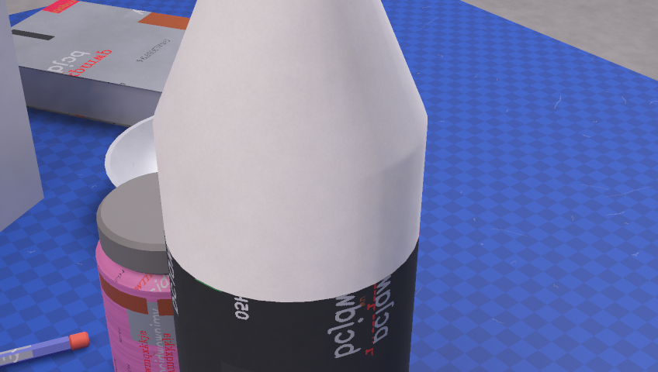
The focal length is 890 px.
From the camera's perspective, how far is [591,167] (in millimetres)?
585

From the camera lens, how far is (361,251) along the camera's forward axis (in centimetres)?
23.3

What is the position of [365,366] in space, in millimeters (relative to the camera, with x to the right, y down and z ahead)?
(10, 52, 257)

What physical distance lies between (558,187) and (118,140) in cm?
27.6

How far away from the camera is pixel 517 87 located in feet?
2.249

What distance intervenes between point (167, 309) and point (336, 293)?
5.38 inches

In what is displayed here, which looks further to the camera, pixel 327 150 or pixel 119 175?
pixel 119 175

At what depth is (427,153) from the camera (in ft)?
1.967

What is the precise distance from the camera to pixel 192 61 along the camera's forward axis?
223 millimetres

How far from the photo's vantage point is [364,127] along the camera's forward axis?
0.220 metres

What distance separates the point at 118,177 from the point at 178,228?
0.296 meters

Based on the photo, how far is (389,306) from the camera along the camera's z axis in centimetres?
25.2

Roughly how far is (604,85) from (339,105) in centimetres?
52.1

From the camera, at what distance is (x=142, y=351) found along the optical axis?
0.369 meters

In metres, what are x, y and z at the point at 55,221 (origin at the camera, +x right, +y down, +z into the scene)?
(-0.162, 0.021, 0.528)

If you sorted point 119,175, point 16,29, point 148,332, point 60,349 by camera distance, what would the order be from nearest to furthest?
point 148,332
point 60,349
point 119,175
point 16,29

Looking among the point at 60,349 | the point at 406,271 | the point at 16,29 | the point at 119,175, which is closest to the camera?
the point at 406,271

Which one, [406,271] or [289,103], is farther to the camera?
[406,271]

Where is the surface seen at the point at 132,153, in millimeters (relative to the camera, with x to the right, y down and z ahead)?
(-122, -20, 552)

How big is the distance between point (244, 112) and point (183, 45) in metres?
0.030

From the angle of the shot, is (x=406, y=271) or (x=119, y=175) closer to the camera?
(x=406, y=271)

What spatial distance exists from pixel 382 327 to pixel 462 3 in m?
0.627

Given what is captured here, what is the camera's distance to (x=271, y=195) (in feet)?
0.714
